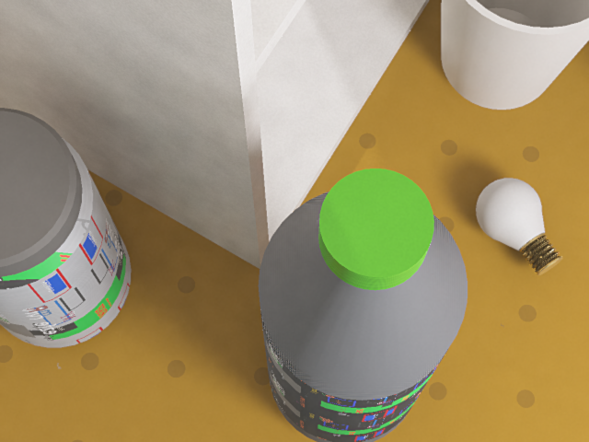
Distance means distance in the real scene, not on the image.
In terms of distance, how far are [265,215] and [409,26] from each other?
0.462 ft

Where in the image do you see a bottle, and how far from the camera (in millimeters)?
[359,306], 314 millimeters

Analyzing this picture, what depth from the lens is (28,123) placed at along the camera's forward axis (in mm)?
392

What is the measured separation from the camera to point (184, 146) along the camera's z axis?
0.404 metres

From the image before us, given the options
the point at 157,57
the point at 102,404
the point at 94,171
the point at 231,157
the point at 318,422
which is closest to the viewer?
the point at 157,57

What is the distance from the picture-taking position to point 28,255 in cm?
37.9

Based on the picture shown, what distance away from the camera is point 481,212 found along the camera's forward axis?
0.492 meters

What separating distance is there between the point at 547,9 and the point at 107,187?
0.728ft

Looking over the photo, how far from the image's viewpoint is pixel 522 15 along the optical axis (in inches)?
21.26

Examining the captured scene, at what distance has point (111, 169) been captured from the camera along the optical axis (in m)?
0.495

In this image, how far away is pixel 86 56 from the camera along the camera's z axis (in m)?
0.375

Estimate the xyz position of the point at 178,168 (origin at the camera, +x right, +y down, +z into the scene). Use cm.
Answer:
(-4.5, -2.0, 43.3)

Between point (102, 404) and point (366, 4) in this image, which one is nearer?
point (102, 404)

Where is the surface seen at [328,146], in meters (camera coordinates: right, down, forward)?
(0.015, -0.034, 0.514)

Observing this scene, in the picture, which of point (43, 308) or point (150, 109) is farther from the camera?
point (43, 308)

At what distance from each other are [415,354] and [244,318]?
0.172 meters

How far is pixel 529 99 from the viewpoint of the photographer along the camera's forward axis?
52.3 cm

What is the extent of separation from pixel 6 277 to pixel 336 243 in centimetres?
15.2
